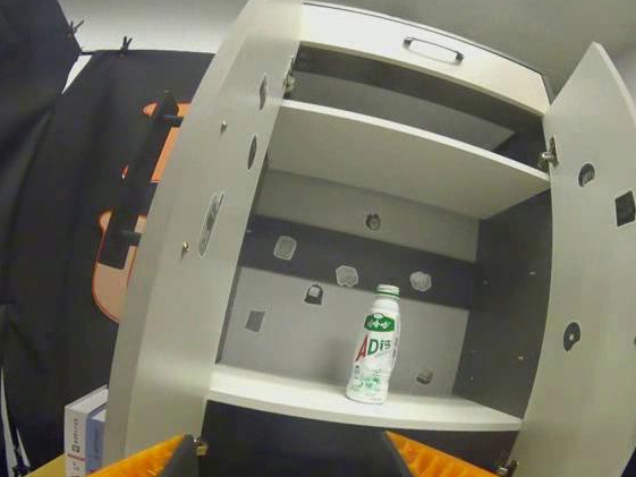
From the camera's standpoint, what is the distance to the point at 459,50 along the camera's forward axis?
1.787 feet

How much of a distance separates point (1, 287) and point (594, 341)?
1102 mm

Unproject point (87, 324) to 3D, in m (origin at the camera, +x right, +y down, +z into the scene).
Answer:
(-0.557, 0.226, 0.728)

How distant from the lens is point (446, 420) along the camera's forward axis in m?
0.426

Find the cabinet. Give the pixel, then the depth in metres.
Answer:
(405, 161), 0.597 metres

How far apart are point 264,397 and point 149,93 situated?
964 mm

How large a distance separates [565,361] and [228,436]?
593 millimetres

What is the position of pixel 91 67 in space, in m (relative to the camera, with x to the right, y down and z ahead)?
(-0.693, -0.647, 0.868)

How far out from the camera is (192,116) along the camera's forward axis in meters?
0.197

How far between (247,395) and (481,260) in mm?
588

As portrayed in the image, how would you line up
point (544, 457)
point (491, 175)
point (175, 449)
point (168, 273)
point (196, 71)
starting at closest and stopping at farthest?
point (175, 449)
point (168, 273)
point (544, 457)
point (491, 175)
point (196, 71)

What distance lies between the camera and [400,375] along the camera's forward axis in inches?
27.29

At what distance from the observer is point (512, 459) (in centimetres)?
38.5

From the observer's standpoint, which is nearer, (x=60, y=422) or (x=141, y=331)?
(x=141, y=331)

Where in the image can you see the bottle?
(373, 346)

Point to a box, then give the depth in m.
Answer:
[84,433], 0.347 m

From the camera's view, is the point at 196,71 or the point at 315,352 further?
the point at 196,71

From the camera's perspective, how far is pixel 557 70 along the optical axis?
1317 mm

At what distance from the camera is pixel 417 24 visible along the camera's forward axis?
0.551 meters

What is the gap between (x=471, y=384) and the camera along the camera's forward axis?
0.627 m
